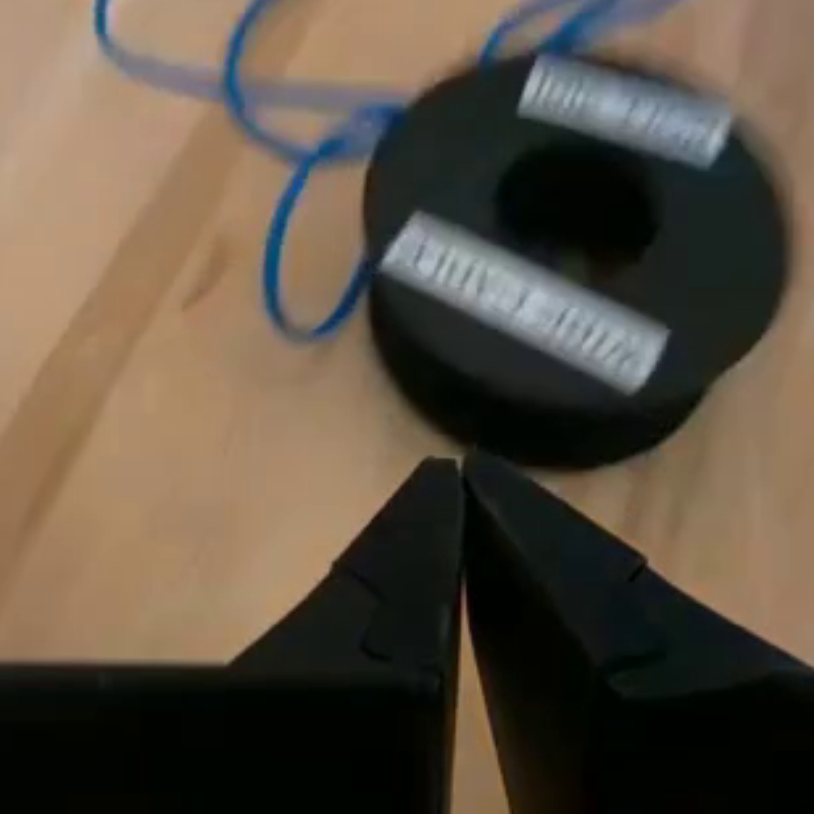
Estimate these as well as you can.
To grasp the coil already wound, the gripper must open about 6.5 centimeters.
